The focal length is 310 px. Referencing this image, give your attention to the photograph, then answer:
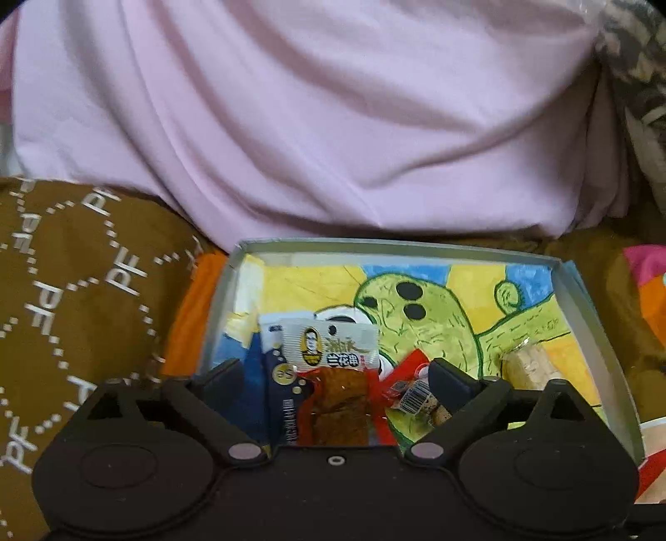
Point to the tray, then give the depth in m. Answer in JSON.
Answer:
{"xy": [399, 246], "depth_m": 0.287}

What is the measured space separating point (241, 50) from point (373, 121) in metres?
0.149

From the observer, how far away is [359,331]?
241mm

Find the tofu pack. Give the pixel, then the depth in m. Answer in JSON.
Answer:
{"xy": [333, 374], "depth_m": 0.202}

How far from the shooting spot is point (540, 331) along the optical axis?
26.1 cm

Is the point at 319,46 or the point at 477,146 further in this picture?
the point at 477,146

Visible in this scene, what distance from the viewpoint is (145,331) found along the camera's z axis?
0.191 meters

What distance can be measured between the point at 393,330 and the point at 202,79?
28.6 cm

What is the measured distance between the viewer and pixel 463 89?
0.255 m

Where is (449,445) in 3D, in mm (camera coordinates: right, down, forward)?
(25, 36, 61)

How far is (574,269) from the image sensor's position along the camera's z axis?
0.275 m

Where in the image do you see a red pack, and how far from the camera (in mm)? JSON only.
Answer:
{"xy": [411, 389], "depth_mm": 203}

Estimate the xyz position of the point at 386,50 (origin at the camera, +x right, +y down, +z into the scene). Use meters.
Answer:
(0.047, -0.230, 0.236)

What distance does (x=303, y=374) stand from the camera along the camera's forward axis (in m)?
0.196

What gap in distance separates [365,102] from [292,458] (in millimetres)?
293

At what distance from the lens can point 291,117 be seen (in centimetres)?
25.4

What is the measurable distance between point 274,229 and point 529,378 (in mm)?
268

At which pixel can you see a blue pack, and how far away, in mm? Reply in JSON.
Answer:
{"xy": [276, 376], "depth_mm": 208}

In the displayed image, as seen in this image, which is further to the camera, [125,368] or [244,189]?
[244,189]

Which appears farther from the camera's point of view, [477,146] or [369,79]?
[477,146]

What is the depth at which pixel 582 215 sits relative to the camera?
33.1 cm
